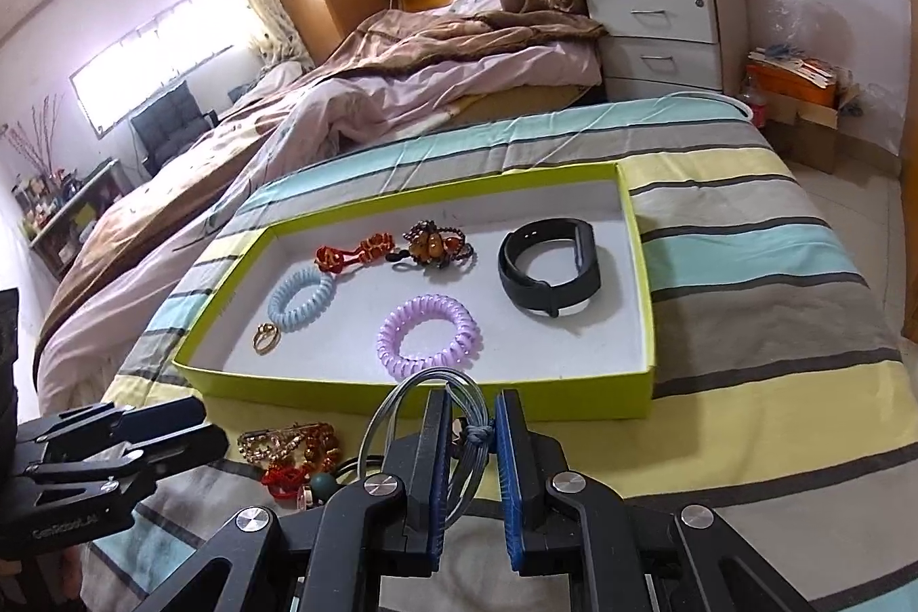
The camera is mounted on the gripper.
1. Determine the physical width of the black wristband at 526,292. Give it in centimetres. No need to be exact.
5 cm
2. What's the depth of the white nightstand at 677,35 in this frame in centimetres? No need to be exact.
84 cm
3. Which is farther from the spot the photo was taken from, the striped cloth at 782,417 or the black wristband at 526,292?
The black wristband
